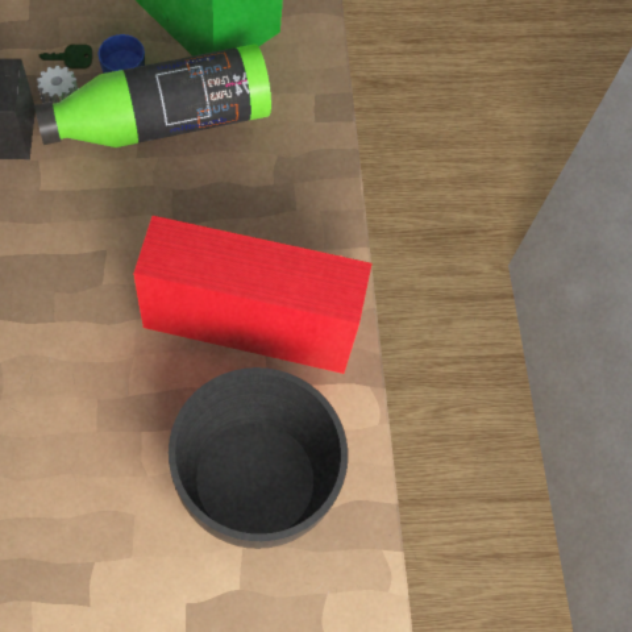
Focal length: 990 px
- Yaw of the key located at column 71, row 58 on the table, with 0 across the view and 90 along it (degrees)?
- 1°
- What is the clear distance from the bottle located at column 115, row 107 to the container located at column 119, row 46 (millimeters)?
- 14 millimeters
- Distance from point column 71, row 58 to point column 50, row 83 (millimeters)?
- 46 millimeters
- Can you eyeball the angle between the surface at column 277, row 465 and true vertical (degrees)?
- 90°
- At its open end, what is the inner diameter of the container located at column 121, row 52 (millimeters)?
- 33 millimeters
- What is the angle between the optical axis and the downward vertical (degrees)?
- 25°
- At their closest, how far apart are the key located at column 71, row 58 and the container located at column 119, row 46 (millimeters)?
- 9 millimeters
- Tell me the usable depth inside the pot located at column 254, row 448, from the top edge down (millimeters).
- 60 millimeters
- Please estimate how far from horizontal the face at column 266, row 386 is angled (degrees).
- 85°
